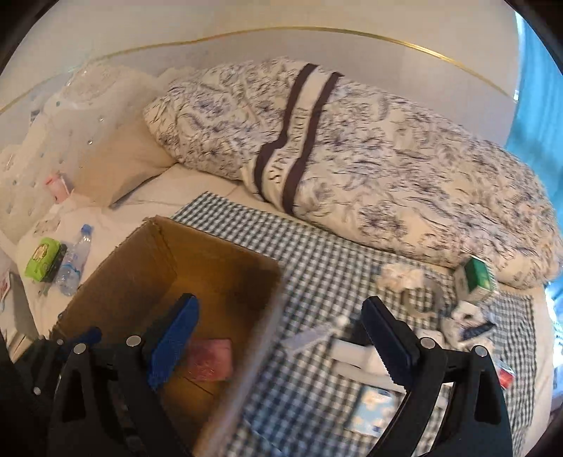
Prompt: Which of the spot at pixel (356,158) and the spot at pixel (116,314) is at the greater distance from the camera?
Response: The spot at pixel (356,158).

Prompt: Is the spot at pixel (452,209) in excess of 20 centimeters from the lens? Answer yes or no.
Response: Yes.

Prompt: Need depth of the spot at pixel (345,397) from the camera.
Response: 24.3 centimeters.

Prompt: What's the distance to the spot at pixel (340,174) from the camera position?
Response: 52.4 centimeters.

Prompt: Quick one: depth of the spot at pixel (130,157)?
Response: 60.1 centimeters.

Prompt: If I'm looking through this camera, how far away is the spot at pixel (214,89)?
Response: 63.2 centimeters.

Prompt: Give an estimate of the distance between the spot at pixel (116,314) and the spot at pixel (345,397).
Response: 36.5 centimeters.

